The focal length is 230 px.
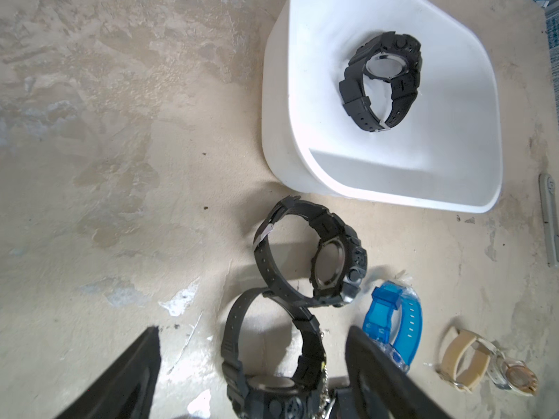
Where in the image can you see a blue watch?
(395, 323)

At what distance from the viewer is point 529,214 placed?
17.04 inches

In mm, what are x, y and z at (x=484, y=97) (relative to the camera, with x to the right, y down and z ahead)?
(212, -109, 267)

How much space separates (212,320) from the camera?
16.7 cm

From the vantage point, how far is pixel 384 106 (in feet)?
0.89

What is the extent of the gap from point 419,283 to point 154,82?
0.32 metres

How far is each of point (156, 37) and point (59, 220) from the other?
13.3 centimetres

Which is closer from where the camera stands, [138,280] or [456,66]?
[138,280]

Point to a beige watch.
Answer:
[467,362]

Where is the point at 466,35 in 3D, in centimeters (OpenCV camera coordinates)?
(17.3, -15.3, 23.6)

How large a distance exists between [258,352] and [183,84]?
0.20 m

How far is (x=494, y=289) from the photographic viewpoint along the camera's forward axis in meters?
0.36

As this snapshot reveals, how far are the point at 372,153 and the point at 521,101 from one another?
15.65 inches

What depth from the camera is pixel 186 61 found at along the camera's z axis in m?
0.17

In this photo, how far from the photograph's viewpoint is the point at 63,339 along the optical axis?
0.12 meters

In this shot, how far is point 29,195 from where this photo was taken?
119 millimetres

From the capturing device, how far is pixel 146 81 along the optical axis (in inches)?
6.03

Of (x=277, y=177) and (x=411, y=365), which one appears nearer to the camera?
(x=277, y=177)

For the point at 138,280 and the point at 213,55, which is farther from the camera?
the point at 213,55
